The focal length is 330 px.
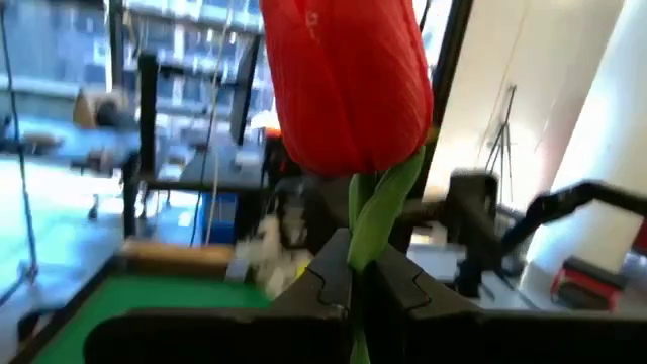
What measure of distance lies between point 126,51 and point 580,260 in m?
4.64

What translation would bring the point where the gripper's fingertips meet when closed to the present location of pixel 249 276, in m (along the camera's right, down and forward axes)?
(-0.223, 0.232, 0.793)

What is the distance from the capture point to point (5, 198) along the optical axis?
9.546 ft

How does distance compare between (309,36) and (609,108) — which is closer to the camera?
(309,36)

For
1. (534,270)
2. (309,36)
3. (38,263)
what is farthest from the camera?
(534,270)

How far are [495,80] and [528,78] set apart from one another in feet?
0.98

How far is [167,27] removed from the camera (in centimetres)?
325.8

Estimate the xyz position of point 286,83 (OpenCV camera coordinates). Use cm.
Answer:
(-0.9, -2.4, 7.7)

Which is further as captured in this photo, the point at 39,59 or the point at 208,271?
the point at 39,59

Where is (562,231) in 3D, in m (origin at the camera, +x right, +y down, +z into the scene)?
(2.198, 0.423, 3.019)

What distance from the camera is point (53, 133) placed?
2319mm

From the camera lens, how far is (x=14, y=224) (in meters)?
2.59

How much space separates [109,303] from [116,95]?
10.393 feet

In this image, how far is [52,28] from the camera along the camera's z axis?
10.116 ft

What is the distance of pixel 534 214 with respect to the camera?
72.7 centimetres

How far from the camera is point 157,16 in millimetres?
3216

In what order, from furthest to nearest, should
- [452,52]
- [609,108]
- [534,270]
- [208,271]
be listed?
[534,270], [609,108], [208,271], [452,52]

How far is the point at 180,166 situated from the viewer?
1261 millimetres

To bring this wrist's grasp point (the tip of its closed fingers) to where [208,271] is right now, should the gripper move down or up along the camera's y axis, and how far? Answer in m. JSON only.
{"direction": "down", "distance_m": 0.215}

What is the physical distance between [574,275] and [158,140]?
10.656 ft

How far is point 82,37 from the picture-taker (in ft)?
10.34

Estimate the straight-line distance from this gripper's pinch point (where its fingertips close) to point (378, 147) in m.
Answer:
0.04

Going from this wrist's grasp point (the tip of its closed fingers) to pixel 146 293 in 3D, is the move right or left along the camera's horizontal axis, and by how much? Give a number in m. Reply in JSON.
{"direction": "left", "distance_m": 0.439}

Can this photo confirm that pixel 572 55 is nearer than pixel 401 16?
No

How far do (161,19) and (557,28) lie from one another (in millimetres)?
3774

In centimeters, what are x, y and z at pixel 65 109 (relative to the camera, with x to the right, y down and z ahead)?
(-254.9, -74.1, 316.0)

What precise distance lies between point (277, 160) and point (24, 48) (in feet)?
12.89
